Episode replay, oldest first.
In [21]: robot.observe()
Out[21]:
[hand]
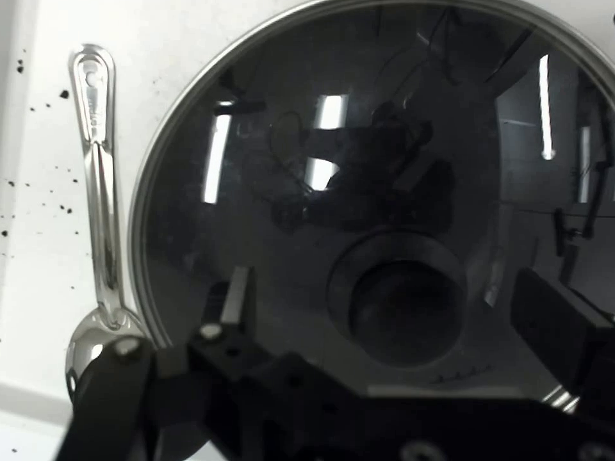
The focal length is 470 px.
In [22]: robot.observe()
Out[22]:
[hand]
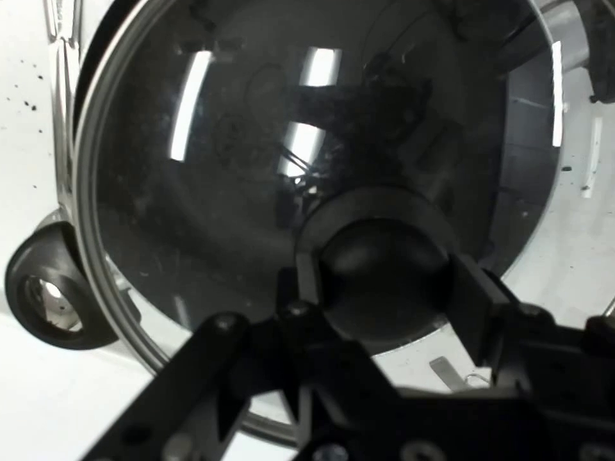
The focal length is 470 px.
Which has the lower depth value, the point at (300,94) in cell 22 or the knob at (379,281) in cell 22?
Should be the knob at (379,281) in cell 22.

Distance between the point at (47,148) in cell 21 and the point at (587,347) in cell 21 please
Estimated: 0.358m.

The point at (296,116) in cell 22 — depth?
Roughly 0.217m.

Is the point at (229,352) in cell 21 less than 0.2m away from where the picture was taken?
Yes.

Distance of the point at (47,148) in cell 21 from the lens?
About 0.345m.

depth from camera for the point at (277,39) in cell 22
The camera is 0.209m from the point at (277,39) in cell 22.

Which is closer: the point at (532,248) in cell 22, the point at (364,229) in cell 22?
That would be the point at (364,229) in cell 22.

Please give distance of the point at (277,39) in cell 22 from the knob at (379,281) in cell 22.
They're about 0.119m apart.

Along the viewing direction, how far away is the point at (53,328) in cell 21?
That's 0.395m.

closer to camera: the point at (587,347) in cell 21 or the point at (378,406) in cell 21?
The point at (378,406) in cell 21, it seems.

